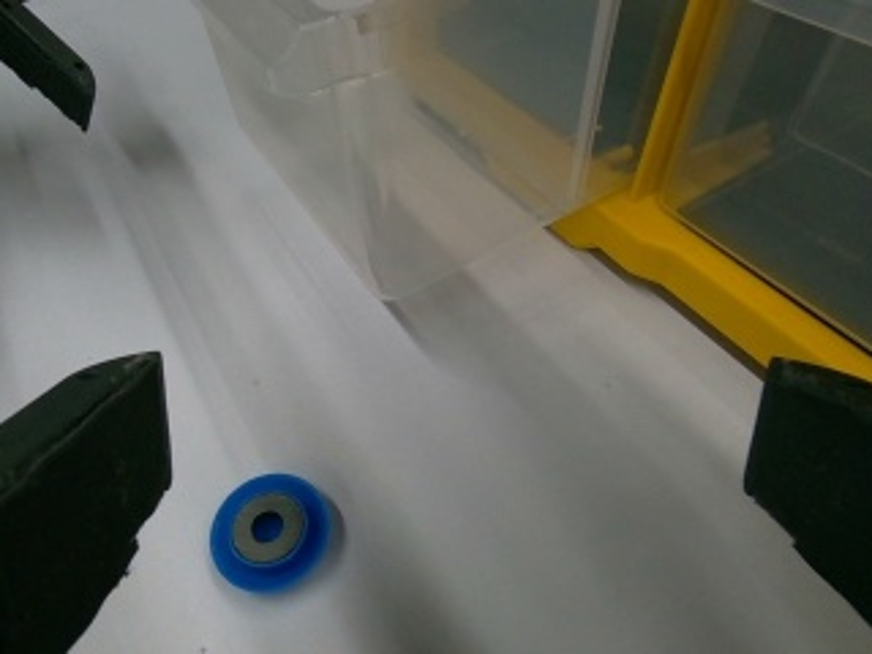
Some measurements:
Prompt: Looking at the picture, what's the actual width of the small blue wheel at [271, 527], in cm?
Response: 2.8 centimeters

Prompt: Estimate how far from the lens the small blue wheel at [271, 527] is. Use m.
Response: 0.146 meters

